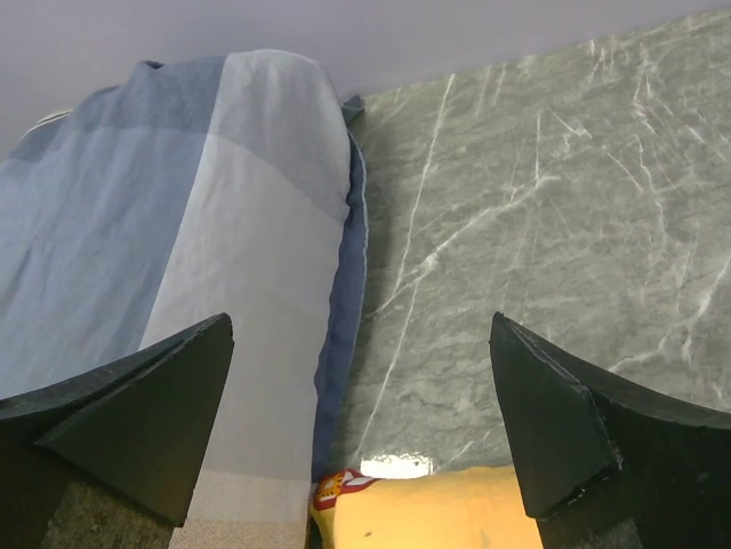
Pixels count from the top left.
From this vantage point, how far off is the surface at (619, 253)? Use mm. 382 millimeters
From this vantage point, how far off is the surface at (458, 209)? Use mm. 455 millimeters
From this vantage point, how far off is the surface at (65, 494)? Use mm. 71 millimeters
From this vantage point, how far off is the surface at (90, 153)? Use mm. 335 millimeters
From this vantage point, how far off is the surface at (5, 143)? Use mm. 684 millimeters
